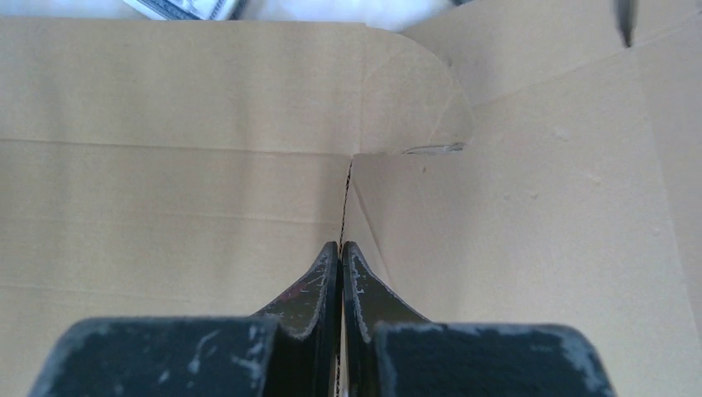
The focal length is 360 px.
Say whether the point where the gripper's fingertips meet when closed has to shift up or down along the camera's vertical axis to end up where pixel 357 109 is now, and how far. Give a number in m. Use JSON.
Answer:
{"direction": "up", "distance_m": 0.075}

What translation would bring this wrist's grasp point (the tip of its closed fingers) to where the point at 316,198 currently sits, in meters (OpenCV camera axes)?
(-0.018, -0.022, 0.081)

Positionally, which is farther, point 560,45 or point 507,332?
point 560,45

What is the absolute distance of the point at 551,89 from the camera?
0.714 feet

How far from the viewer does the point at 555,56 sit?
21.2cm

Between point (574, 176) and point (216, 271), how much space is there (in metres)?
0.24

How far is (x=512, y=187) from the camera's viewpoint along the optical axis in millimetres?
234

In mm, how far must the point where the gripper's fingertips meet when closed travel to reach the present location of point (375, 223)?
97

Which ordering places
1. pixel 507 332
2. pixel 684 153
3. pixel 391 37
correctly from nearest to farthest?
pixel 507 332, pixel 391 37, pixel 684 153

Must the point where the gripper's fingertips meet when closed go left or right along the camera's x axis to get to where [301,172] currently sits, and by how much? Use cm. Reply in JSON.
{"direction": "left", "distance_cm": 2.7}

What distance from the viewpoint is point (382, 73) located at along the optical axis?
0.21 metres

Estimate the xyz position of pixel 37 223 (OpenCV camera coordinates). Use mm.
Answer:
(-211, 15, 237)

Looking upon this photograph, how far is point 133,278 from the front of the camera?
24.4 centimetres

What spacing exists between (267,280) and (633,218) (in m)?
0.25

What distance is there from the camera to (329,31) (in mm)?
204

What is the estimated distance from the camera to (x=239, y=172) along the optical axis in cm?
22.8

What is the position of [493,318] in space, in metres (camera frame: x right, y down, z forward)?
(0.101, 0.083, 0.254)

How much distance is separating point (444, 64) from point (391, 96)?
40 millimetres

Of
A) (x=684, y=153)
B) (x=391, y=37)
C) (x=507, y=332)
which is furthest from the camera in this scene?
(x=684, y=153)

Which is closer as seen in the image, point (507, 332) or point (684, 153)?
point (507, 332)

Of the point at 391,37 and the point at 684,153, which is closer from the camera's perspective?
the point at 391,37

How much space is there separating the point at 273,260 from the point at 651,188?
251mm

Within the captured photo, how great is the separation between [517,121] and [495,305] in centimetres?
12.7

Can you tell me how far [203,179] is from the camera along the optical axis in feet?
0.75

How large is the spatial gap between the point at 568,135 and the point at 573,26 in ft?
0.21

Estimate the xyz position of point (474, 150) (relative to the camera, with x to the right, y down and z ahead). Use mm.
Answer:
(79, -32, 230)

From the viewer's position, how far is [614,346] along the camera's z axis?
0.836 ft
